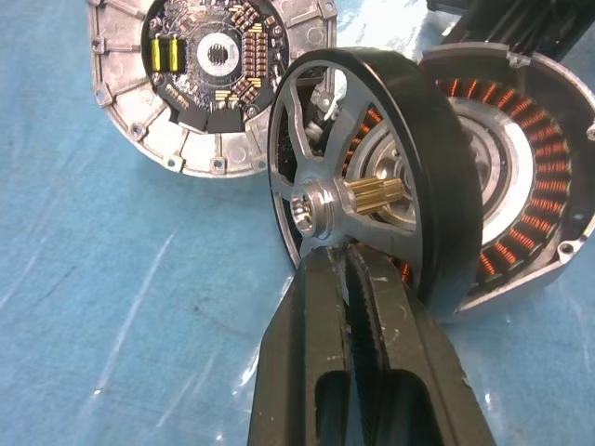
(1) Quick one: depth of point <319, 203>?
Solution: 0.101 metres
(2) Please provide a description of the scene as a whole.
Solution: Parts of a disassembled electric motor are shown above a worn blue surface. Dark gripper fingers reach in from the bottom edge towards a spoked wheel-like part with a toothed brass-coloured shaft. Behind it are an open housing with orange windings and a round metal cover holding electronics.
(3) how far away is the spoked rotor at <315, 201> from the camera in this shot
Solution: 0.101 metres
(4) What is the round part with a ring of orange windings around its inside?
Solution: It appears to be the stator of an electric motor, set in a metal housing.
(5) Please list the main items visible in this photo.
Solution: Spoked rotor, motor housing with copper windings, round cover with circuit board, gripper fingers, blue surface
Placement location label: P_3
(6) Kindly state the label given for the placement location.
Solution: P_3
